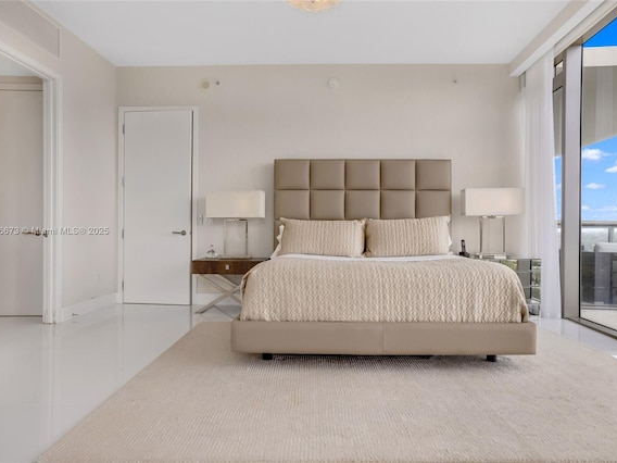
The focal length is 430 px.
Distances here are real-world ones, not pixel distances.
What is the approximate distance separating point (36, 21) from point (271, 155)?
2539 mm

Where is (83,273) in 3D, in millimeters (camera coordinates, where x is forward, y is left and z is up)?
(4676, 2425, -450)

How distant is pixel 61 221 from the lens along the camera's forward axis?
4.27 meters

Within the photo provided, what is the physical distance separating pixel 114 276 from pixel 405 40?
4.30 meters

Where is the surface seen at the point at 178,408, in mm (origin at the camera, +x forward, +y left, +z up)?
(2119, 635, -866)

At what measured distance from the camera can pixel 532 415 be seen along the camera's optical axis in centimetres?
199

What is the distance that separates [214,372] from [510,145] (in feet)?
13.7

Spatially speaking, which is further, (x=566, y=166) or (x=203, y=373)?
(x=566, y=166)

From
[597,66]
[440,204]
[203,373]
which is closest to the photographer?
[203,373]

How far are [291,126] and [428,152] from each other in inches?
64.9

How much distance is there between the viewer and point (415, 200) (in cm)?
491

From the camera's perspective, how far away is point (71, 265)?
14.6 ft

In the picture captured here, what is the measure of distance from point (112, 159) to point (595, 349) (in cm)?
527

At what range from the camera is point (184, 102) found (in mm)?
5220

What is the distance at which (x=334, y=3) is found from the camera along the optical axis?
3346mm

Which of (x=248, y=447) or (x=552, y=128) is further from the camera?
(x=552, y=128)

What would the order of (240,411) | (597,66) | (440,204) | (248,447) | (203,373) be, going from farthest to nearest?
(440,204) > (597,66) > (203,373) > (240,411) > (248,447)

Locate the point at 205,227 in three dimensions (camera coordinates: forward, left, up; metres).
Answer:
(5.19, 1.23, 0.05)

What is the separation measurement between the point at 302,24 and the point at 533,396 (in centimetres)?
364

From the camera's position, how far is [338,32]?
168 inches

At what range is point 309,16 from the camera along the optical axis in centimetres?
398

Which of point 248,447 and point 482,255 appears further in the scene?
point 482,255

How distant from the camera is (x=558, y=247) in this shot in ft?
14.1
